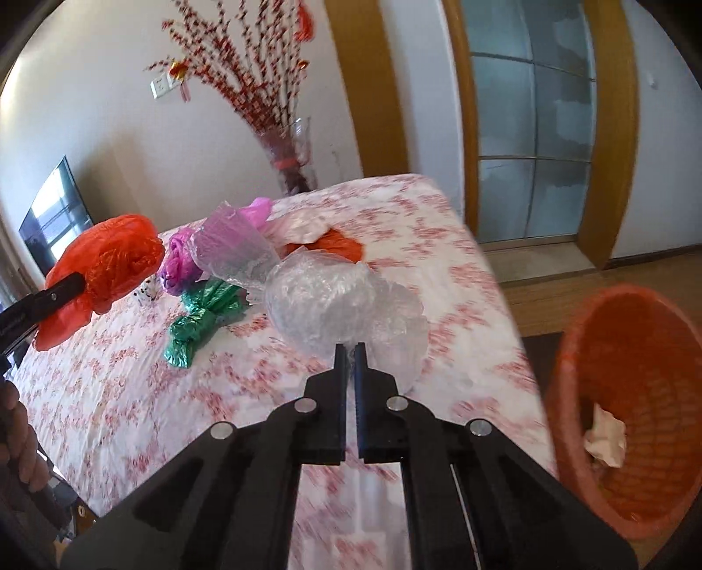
If I'm looking through this camera, how far away is point (466, 145)? Roughly is fine.
Answer:
77 cm
How much more distant than point (224, 382) is point (134, 191)? Roughly is fine.
Answer:
67 cm
Depth reading at point (248, 164)? Roughly is fine.
Answer:
86 cm
the depth at point (330, 511)? Roughly is fine.
Answer:
13 cm
Quick check: how far is point (466, 145) from point (265, 366)? Roughly is fine.
Answer:
91 cm
Range to point (265, 366)? Roughly is fine.
Answer:
22 cm
For the log: distance between point (166, 461) and point (248, 164)? Roughly is fine.
Answer:
94 cm
Checking: how far is point (166, 461) from my camera right now? Roughly is fine.
Answer:
16 cm
